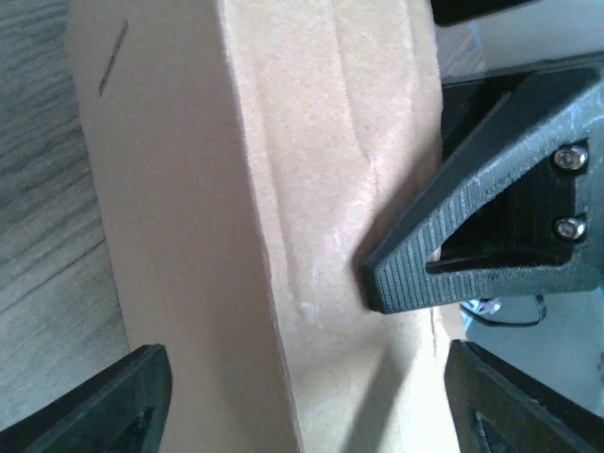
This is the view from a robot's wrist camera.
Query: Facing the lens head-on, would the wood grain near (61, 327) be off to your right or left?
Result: right
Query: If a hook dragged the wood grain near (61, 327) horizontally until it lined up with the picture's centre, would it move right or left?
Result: right
